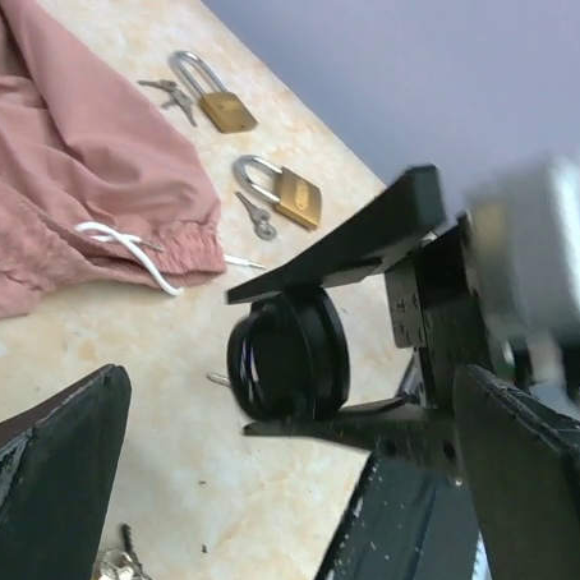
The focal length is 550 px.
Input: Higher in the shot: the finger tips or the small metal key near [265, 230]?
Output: In the shot, the small metal key near [265, 230] appears higher than the finger tips.
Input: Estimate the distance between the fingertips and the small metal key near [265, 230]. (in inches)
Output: Distance is 15.6 in.
